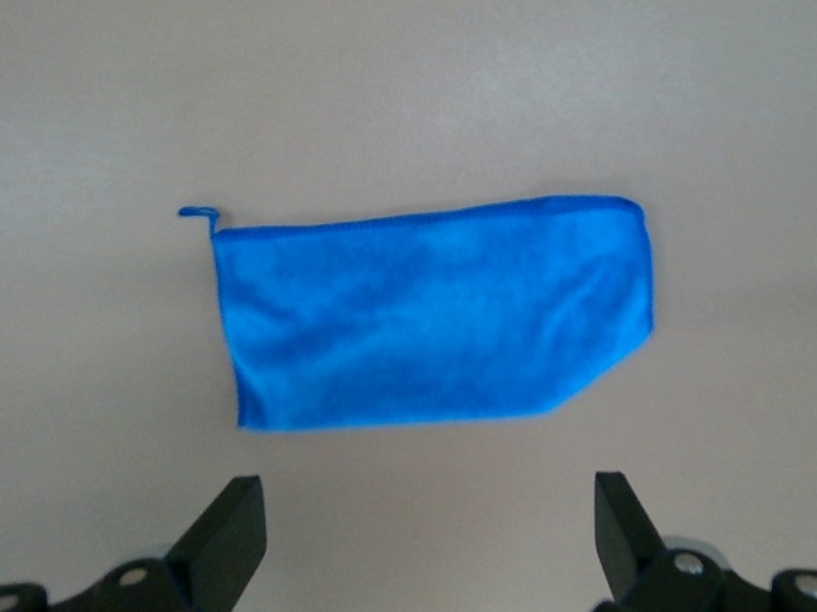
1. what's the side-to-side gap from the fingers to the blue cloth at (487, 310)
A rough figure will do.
Probably 0.03 meters right.
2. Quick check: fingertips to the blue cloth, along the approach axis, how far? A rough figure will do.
About 0.23 meters.
